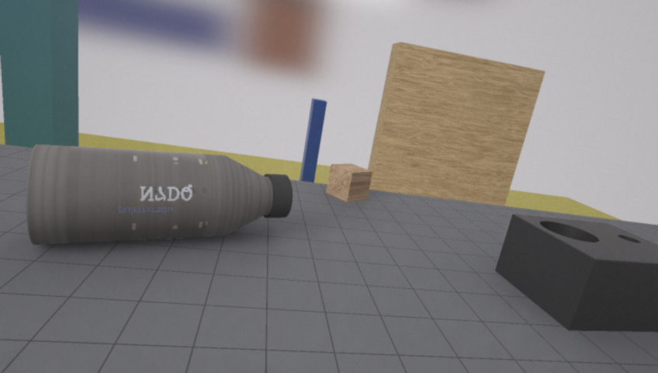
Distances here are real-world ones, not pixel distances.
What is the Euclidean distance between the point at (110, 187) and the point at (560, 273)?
246mm
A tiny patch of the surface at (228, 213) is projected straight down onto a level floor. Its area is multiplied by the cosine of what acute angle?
85°
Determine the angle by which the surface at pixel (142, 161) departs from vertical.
64°
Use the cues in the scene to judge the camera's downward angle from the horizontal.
15°
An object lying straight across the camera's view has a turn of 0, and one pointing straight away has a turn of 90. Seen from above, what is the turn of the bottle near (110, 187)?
28°
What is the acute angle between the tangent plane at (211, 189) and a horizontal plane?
64°
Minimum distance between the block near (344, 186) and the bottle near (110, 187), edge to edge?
101mm
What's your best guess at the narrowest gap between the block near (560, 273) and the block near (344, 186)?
146mm
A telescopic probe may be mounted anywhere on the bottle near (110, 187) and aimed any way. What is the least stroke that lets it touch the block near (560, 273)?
147mm
